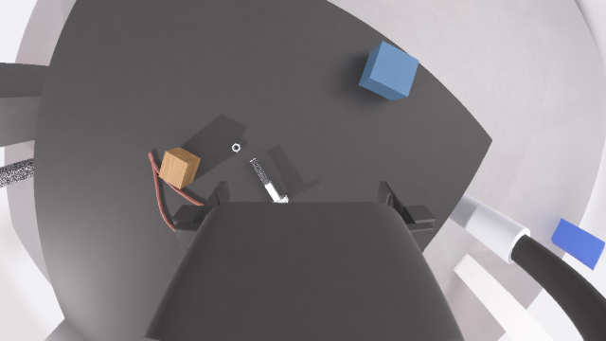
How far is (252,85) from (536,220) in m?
2.723

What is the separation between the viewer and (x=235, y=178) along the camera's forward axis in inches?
10.86

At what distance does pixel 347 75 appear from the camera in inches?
9.73

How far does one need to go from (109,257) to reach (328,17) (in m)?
0.597

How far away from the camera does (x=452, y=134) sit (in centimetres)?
26.2

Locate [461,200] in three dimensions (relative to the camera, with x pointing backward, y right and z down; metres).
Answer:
(-0.505, 0.451, 0.085)

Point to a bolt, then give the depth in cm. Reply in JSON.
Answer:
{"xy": [268, 183], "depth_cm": 26.1}

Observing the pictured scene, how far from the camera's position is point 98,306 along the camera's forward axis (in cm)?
36.9

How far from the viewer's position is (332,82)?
9.82 inches

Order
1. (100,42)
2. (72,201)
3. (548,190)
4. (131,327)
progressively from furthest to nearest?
(548,190), (131,327), (72,201), (100,42)

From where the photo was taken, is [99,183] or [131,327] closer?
[99,183]

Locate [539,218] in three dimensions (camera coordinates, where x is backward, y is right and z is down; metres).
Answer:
(-1.271, 2.451, 0.496)

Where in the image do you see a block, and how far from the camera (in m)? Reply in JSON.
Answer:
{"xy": [389, 72], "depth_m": 0.202}

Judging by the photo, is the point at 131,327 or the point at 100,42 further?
the point at 131,327

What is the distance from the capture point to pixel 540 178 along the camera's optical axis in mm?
1177

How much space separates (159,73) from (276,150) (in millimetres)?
206

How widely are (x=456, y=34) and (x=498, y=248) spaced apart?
52.75 inches

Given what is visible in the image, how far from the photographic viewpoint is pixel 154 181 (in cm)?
27.1

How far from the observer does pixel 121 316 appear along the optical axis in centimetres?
36.7
